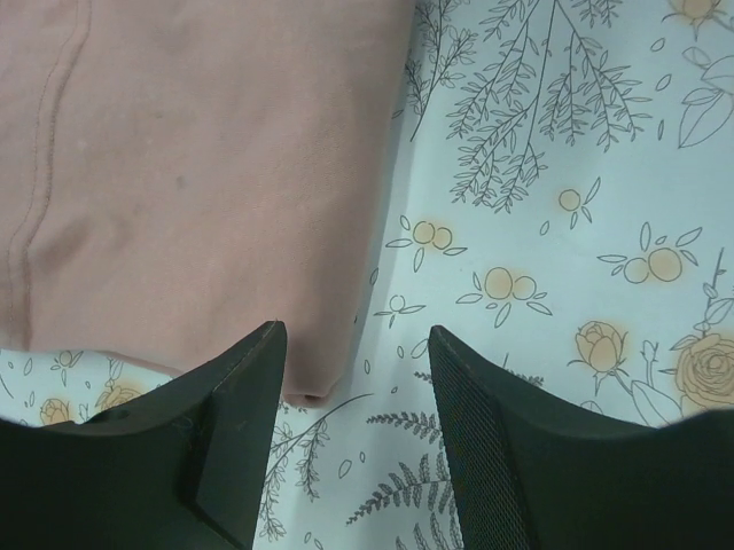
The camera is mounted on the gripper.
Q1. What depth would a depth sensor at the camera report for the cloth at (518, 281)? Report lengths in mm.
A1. 178 millimeters.

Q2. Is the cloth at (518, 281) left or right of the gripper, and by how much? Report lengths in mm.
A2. Right by 65 millimeters.

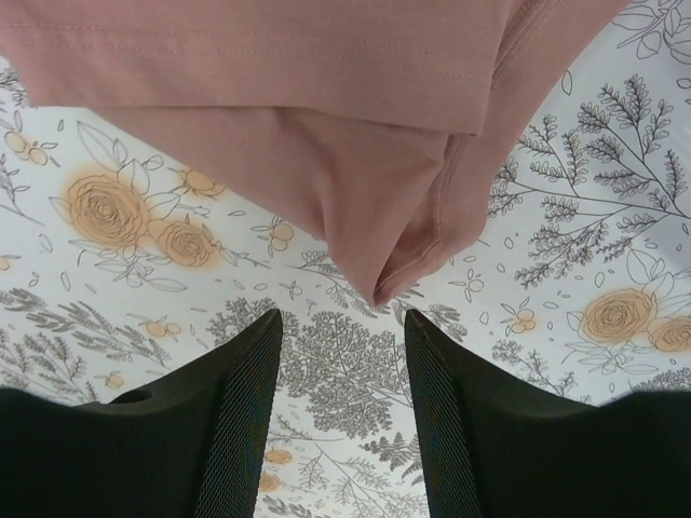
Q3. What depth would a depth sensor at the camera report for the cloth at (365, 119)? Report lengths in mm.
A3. 166 millimeters.

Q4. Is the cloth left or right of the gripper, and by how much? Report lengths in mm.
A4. Right by 9 millimeters.

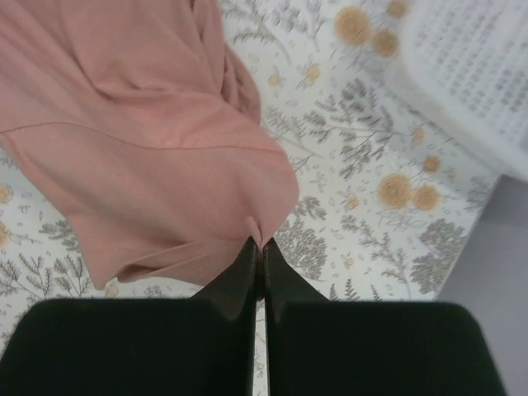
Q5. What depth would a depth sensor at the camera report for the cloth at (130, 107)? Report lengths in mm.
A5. 260 millimeters.

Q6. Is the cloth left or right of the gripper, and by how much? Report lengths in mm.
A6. Left by 107 millimeters.

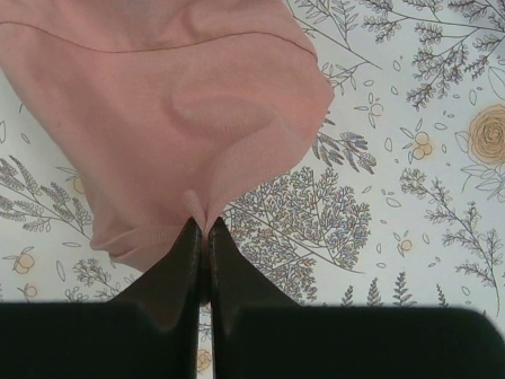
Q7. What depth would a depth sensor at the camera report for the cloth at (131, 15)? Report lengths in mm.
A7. 220 millimeters.

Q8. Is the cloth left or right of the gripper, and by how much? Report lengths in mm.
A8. Left by 38 millimeters.

